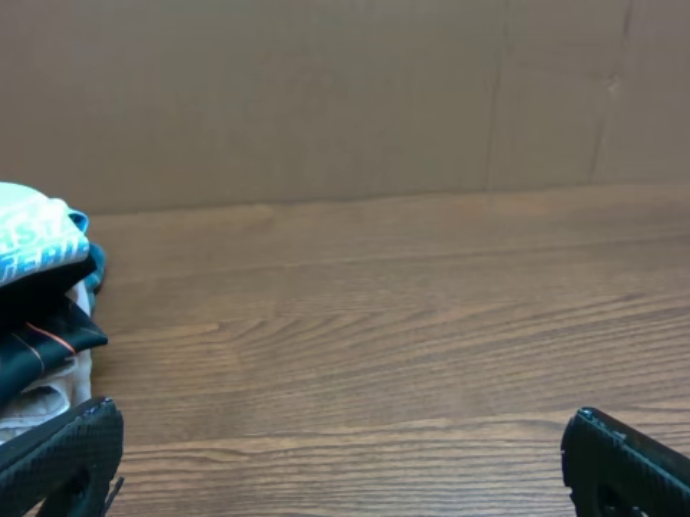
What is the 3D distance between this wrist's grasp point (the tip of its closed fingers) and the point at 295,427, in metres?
0.220

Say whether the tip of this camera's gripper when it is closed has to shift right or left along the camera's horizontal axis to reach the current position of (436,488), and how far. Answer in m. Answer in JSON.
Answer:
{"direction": "right", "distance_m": 0.051}

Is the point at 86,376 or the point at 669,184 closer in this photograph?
the point at 86,376

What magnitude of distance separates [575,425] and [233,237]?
48.0 cm

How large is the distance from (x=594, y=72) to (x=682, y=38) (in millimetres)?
103

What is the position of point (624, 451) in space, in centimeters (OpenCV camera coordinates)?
(4.6, 3.2, 7.6)

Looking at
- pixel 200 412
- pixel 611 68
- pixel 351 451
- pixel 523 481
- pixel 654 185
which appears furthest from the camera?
pixel 654 185

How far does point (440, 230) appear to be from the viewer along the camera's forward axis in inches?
20.78

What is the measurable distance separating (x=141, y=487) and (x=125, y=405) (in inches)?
2.82

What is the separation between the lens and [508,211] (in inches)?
22.27

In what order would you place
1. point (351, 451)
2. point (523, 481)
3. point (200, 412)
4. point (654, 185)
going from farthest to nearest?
point (654, 185) → point (200, 412) → point (351, 451) → point (523, 481)

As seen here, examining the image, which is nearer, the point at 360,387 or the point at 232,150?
the point at 360,387

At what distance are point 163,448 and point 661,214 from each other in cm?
57.0

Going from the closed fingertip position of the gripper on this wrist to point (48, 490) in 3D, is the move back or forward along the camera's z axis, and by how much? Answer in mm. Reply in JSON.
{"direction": "back", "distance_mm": 22}

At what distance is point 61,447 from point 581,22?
24.60 inches

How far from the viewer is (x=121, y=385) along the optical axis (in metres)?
0.339

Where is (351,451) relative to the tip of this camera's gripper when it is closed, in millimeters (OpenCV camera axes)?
(4, 83, 187)

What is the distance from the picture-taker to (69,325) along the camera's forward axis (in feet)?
0.900

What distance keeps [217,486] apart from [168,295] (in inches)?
8.54

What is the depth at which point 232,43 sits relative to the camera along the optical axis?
52.0 centimetres

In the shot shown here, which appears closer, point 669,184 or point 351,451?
point 351,451

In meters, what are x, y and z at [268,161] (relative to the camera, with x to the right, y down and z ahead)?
(-0.097, -0.123, 0.591)

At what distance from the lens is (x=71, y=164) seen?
586 millimetres

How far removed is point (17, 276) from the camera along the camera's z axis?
0.234 meters

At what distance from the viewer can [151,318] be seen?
409 mm

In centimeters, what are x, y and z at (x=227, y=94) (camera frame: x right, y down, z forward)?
(-13.8, -19.3, 54.7)

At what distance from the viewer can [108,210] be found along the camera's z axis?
618 millimetres
